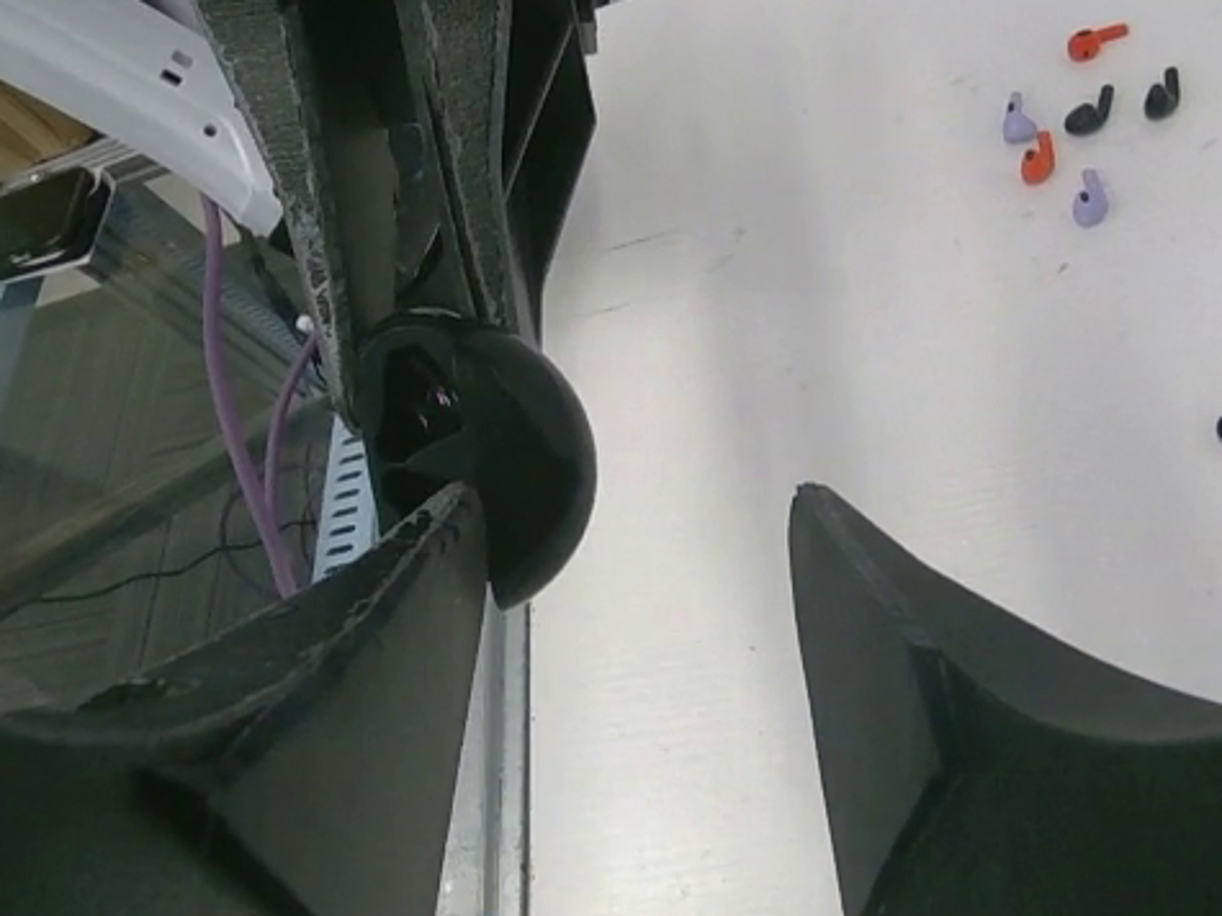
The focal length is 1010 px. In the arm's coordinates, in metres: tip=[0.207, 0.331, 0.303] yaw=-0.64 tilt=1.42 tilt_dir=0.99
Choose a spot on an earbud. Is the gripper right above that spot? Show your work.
Earbud: at (1089, 117)
Where the gripper would land: (910, 787)
Error right in the image ≈ 0.125 m
Error up in the image ≈ 0.296 m
Image right, in the arm's axes = (cos(yaw), sin(yaw)) = (cos(-0.64), sin(-0.64)) = (0.802, -0.597)
Image up, in the arm's axes = (-sin(yaw), cos(yaw)) = (0.597, 0.802)
Move = error right × image right + error up × image up = 0.125 × (0.802, -0.597) + 0.296 × (0.597, 0.802) = (0.277, 0.163) m
New position = tip + move = (0.207, 0.331) + (0.277, 0.163) = (0.484, 0.494) m
Length of the move = √(0.277² + 0.163²) = 0.321 m
Lined up (within 0.02 m)? 0.321 ≥ 0.02, so no
